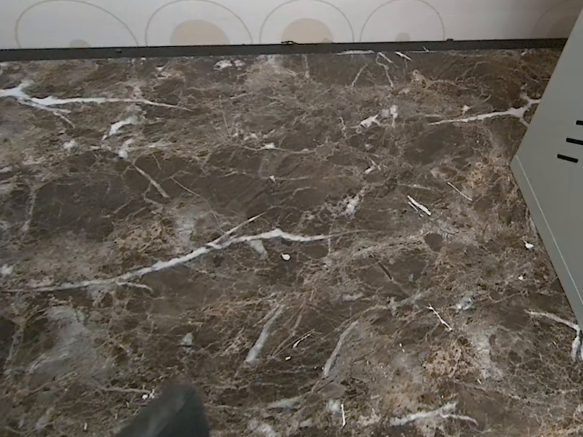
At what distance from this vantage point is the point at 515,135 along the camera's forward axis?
456 mm

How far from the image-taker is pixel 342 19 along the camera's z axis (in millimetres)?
541

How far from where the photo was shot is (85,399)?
15.13 inches

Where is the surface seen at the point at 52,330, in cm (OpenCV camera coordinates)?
(-14.9, 6.5, 40.8)

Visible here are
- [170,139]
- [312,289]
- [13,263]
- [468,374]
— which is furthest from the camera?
[170,139]

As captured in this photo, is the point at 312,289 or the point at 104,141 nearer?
the point at 312,289

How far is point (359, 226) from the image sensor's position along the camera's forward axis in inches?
16.68

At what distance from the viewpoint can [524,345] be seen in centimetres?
36.3

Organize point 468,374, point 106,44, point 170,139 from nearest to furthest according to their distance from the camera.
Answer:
point 468,374, point 170,139, point 106,44

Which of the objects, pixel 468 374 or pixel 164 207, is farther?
pixel 164 207

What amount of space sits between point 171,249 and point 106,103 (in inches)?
6.33

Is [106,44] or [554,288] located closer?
[554,288]

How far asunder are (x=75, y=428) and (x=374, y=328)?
190 mm

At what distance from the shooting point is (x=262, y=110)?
490 millimetres

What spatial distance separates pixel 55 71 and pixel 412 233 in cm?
36.0

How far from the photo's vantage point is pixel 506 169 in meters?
0.439

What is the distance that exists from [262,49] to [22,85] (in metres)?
0.211

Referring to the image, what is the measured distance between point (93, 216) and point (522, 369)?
1.146 feet

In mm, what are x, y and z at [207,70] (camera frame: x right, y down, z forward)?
(-78, -139, 518)

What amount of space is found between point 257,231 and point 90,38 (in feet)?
0.930

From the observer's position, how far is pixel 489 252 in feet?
1.313

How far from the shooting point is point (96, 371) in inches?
15.44

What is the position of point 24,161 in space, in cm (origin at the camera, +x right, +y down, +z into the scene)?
(-20.3, -4.9, 47.8)
